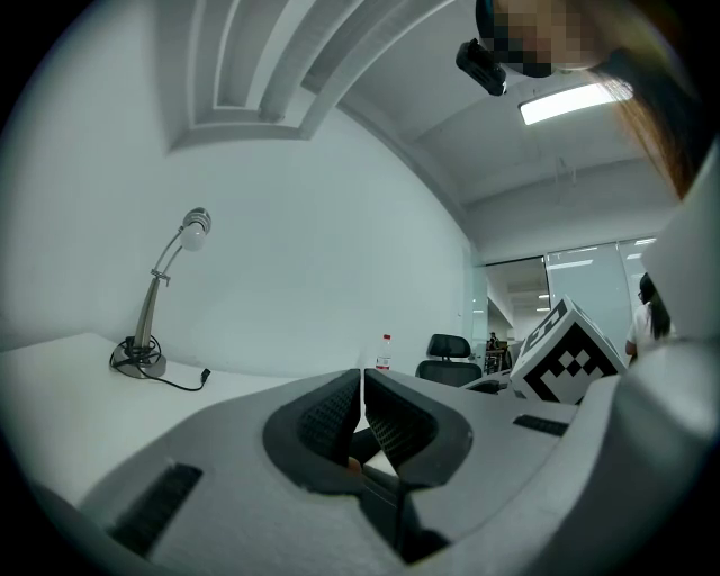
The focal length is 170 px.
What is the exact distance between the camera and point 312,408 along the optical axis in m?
0.061

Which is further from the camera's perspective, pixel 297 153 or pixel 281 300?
pixel 297 153

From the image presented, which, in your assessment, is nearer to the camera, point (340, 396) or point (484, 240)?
point (340, 396)

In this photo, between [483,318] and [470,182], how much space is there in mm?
2212

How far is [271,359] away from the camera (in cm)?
55.0

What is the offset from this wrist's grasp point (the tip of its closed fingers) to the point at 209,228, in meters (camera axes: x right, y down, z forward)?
(-0.325, -0.176, 0.167)

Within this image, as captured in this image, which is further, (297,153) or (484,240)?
(484,240)

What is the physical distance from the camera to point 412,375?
1.053 meters

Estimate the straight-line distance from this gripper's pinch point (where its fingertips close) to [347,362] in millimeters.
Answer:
706

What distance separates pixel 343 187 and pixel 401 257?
541mm

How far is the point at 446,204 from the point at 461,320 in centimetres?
161.2

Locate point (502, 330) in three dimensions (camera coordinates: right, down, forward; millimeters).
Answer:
(4722, 1440, 4633)

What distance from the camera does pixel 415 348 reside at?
109.2 centimetres

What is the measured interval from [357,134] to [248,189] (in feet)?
2.970

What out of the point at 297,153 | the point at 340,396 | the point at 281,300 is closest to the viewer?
the point at 340,396

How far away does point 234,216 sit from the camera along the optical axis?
510mm

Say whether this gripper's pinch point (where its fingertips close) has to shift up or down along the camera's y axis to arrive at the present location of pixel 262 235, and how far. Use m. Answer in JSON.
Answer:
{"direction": "up", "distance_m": 0.247}

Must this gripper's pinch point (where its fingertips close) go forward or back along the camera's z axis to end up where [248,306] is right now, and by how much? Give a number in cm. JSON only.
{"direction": "forward", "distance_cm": 41.2}

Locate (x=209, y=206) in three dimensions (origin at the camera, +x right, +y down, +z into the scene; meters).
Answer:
(-0.539, -0.289, 0.454)

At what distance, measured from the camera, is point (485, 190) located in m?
2.255

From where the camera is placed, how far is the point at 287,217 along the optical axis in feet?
2.084

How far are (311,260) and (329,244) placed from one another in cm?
11.9

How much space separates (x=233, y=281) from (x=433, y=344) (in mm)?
1292

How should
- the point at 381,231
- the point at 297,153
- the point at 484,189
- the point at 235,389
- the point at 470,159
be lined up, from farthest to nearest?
the point at 484,189 → the point at 470,159 → the point at 381,231 → the point at 297,153 → the point at 235,389

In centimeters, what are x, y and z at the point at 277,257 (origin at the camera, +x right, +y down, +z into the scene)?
(-31.8, -11.5, 60.2)

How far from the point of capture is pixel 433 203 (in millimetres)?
1523

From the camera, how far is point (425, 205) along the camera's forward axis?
139.4 cm
